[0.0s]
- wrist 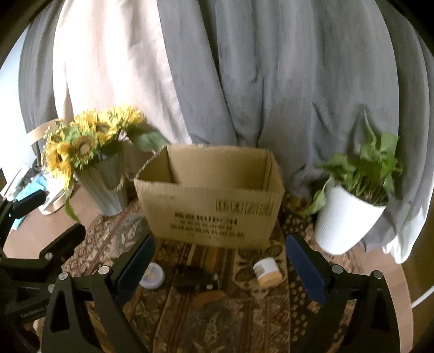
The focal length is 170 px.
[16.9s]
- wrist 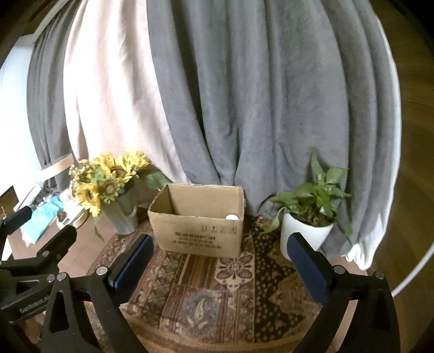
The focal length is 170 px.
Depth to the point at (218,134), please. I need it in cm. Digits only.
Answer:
42.8
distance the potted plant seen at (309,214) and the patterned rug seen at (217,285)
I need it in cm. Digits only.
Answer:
28.5
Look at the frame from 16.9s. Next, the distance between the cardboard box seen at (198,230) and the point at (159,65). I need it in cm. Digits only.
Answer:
46.5
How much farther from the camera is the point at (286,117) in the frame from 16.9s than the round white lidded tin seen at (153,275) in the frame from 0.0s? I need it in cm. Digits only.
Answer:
16.5
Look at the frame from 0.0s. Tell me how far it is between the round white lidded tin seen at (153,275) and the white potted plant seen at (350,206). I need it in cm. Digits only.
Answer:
34.5
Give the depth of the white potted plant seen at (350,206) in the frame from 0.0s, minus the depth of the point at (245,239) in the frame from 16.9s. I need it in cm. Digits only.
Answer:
-28.3
